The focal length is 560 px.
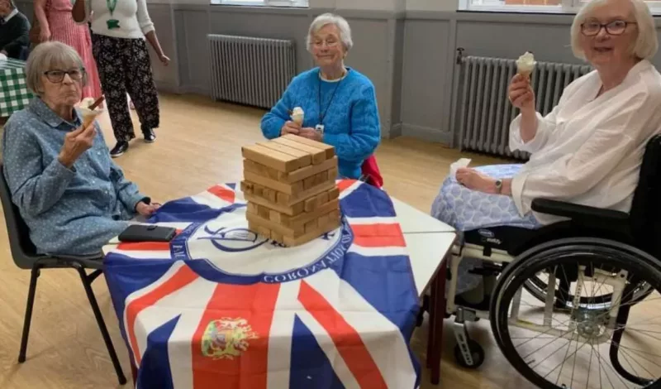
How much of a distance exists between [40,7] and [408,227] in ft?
14.0

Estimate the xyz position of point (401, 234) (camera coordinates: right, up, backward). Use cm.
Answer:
(20, -11, -156)

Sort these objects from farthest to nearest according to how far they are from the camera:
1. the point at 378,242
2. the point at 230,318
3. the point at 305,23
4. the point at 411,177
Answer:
the point at 305,23 > the point at 411,177 > the point at 378,242 > the point at 230,318

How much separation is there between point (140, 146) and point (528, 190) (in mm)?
3546

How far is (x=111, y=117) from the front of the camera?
14.0 ft

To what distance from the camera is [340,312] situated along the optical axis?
3.97ft

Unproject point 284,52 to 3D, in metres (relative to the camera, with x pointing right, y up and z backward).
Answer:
(-0.43, 1.32, -5.26)

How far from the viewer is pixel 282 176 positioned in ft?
4.64

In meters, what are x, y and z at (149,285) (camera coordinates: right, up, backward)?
(-0.42, -0.21, -1.31)

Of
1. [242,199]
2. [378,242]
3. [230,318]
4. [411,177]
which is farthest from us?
[411,177]

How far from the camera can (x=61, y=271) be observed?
8.52ft

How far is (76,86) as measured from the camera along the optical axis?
182 cm

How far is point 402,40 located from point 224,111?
2.09 m

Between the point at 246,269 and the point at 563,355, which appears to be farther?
the point at 563,355

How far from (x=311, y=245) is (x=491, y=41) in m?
3.10

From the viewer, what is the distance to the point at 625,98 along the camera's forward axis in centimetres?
156

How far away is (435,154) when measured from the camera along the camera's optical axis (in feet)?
14.1

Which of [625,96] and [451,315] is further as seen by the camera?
[451,315]

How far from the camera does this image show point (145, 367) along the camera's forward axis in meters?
1.15

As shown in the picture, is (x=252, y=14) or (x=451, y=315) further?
(x=252, y=14)

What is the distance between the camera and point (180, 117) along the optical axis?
5488mm

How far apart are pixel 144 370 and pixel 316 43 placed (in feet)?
5.03

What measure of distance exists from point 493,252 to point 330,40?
108 centimetres
